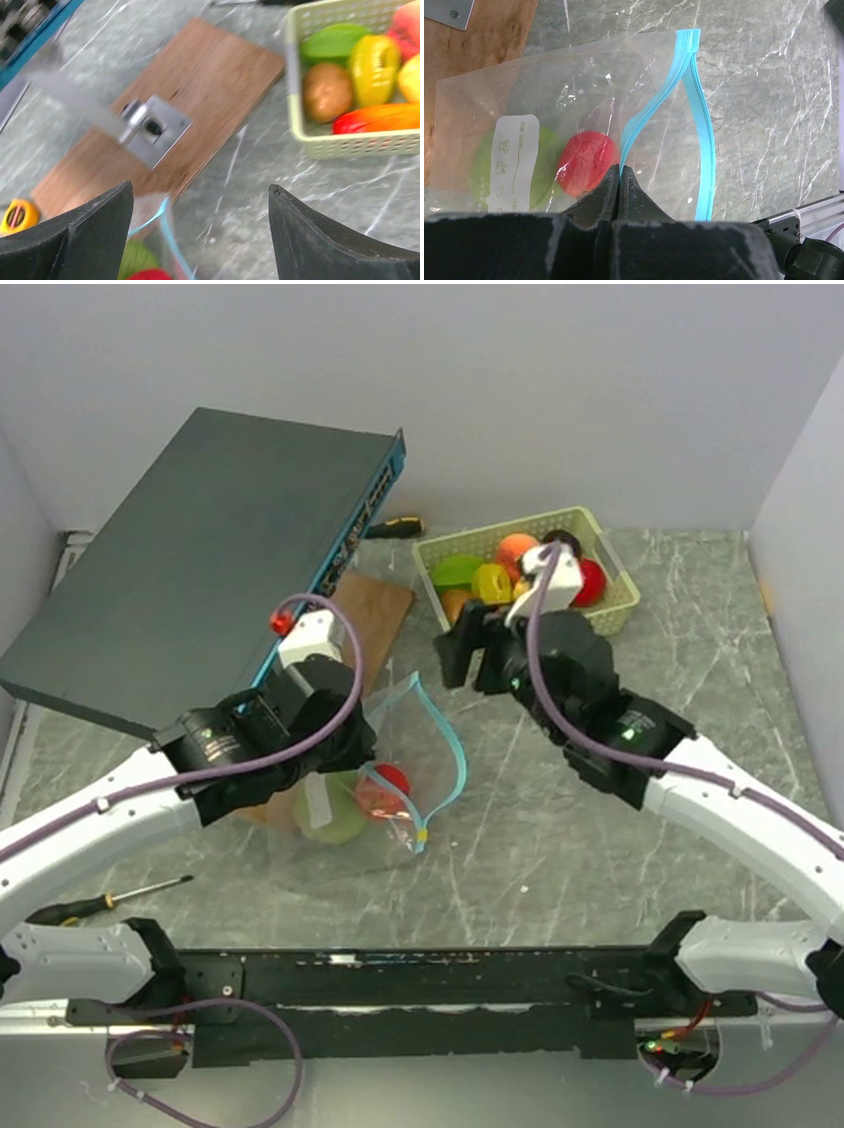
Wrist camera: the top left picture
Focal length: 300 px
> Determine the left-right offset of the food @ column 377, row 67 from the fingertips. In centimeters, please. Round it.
Right 21cm.
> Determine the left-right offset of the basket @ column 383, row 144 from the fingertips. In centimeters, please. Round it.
Right 21cm.
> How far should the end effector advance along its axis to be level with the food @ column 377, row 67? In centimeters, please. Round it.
24cm.
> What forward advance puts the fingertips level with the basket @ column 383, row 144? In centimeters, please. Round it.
15cm.
